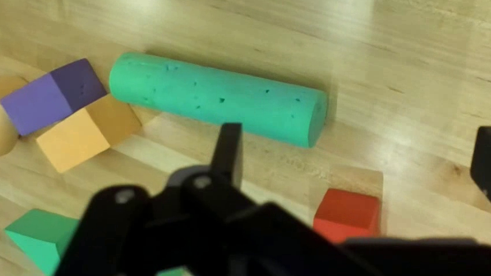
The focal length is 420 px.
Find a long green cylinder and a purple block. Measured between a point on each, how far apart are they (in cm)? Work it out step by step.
Long green cylinder: pixel (208, 94), depth ≈ 28.0 cm
Purple block: pixel (40, 104), depth ≈ 34.2 cm
Gap in the image plane ≈ 14.8 cm
Depth gap = 34.2 − 28.0 = 6.2 cm
Straight-line distance = √(gap in the image plane² + depth gap²) = √(14.8² + 6.2²) = 16.0 cm
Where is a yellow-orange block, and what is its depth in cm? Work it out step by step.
Pixel: (104, 123)
Edges: (76, 111), (100, 152)
Span in the image = √((100 − 76)² + (152 − 111)²) = 48 px
Physical span ≈ 3.7 cm
Distance = focal length × physical span / span in the image = 420 × 3.7 / 48 = 32.4 cm
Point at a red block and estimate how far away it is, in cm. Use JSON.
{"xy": [347, 215], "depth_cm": 28.0}
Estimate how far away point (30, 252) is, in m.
0.43
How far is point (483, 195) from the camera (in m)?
0.27
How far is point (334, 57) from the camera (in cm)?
27.4
